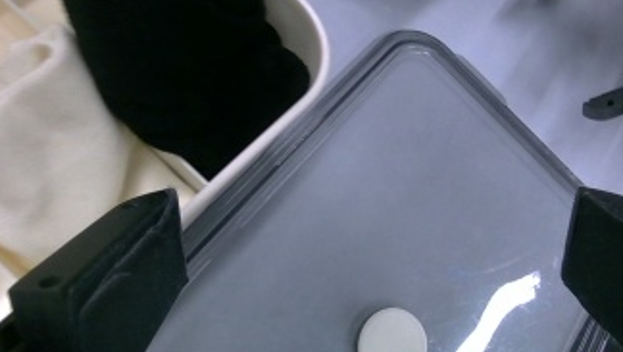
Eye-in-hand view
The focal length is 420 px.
**Question:** How far into the scene is the spot at column 452, row 293, counting from the camera? A rough figure will do.
**Answer:** 209 millimetres

**Question:** What's the z-distance of the white sock at pixel column 31, row 179 from the camera? A rough figure will do.
**Answer:** 121 millimetres

**Question:** What's the camera-distance offset of the spot at column 266, row 18 beyond the spot at column 124, row 16? A rough figure will do.
**Answer:** 33 millimetres

**Question:** At what distance from the camera does the spot at column 297, row 156 appear? A rough figure will do.
**Answer:** 203 millimetres

**Question:** Measure the straight-line distance from the white sock at pixel column 31, row 179 to the spot at column 243, row 27. A rough figure will do.
**Answer:** 74 millimetres

**Question:** Camera-to-spot at column 79, row 102 range? A rough figure will do.
**Answer:** 122 millimetres

